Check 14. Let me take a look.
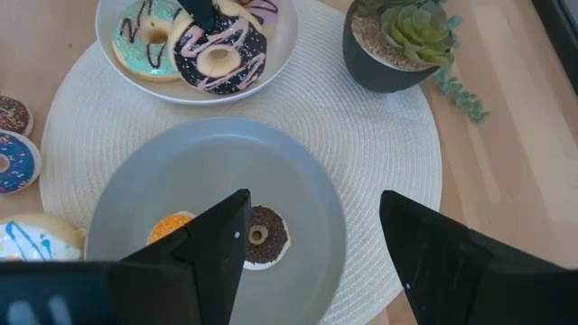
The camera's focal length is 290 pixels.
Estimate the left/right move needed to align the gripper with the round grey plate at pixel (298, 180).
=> Left 0.3 centimetres
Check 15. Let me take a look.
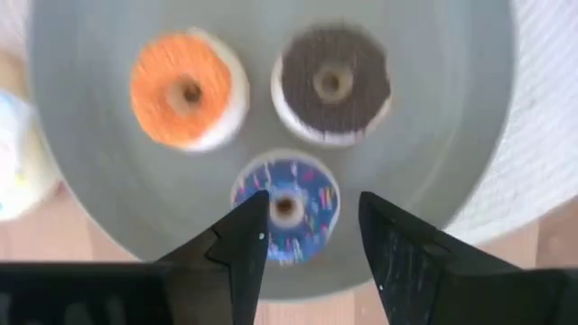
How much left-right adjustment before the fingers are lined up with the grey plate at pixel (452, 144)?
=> Right 6.4 centimetres
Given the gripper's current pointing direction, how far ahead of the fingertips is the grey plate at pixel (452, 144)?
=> 3.3 centimetres
